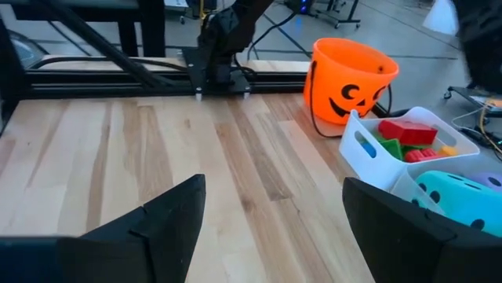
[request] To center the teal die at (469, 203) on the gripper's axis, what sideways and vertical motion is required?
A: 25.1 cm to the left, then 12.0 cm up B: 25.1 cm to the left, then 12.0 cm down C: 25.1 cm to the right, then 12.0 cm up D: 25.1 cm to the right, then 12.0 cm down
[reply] D
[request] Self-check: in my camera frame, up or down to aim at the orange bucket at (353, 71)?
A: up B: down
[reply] A
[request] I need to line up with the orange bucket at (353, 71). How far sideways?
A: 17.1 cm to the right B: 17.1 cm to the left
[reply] A
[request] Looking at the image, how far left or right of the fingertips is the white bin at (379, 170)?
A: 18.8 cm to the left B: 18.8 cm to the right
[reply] B
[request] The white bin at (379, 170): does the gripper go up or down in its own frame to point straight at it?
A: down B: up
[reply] A
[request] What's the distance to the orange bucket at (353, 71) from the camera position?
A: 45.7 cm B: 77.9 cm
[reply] A
